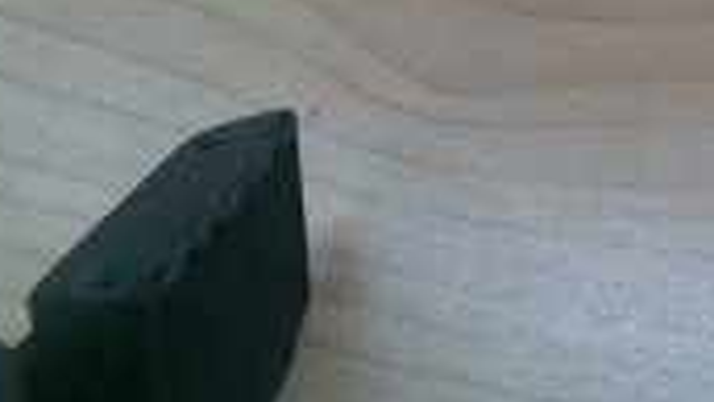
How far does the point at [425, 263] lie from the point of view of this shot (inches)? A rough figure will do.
It's roughly 4in from the lens.
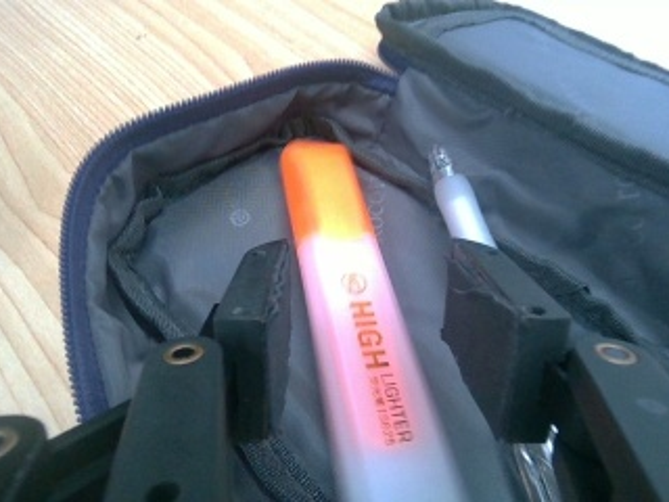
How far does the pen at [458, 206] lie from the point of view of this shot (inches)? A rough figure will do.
It's roughly 5in from the lens.
